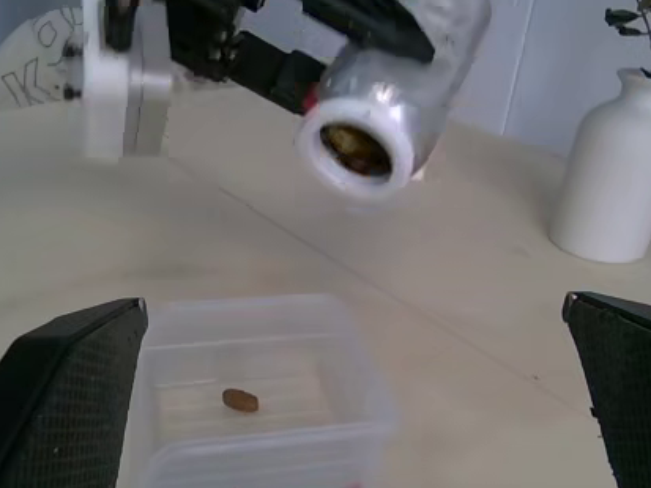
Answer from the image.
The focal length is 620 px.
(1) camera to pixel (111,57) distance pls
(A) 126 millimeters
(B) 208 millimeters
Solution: (B)
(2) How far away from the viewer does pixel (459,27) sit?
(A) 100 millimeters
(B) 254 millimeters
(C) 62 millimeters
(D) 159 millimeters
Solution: (B)
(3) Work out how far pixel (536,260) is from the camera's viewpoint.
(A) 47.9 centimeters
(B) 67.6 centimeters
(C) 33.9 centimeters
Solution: (A)
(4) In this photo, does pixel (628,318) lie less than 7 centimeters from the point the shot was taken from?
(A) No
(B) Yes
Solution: (A)
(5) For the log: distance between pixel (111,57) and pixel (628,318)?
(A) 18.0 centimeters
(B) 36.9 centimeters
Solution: (A)
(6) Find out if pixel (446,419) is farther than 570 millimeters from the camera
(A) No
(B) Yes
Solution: (A)
